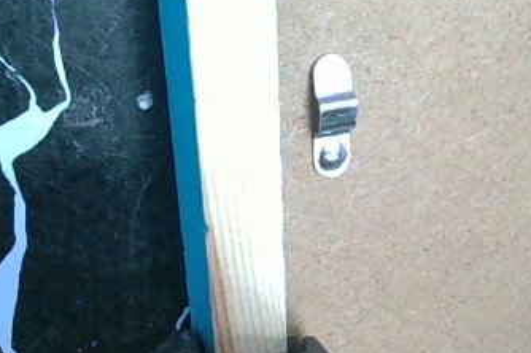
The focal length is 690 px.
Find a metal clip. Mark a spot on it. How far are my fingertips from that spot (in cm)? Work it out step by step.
Where the fingertips would meet: pixel (243, 346), depth ≈ 14.9 cm
Metal clip: pixel (334, 91), depth ≈ 12.7 cm
Ahead = object depth − fingertip depth = 12.7 − 14.9 = -2.2 cm
Right of the fingertips ≈ 1.7 cm
Down from the fingertips ≈ -5.0 cm
Straight-line distance = √(ahead² + right² + down²) = √((-2.2)² + 1.7² + (-5.0)²) = 5.7 cm
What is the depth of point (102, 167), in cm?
12.9
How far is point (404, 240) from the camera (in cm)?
14.8
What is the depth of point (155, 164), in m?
0.13
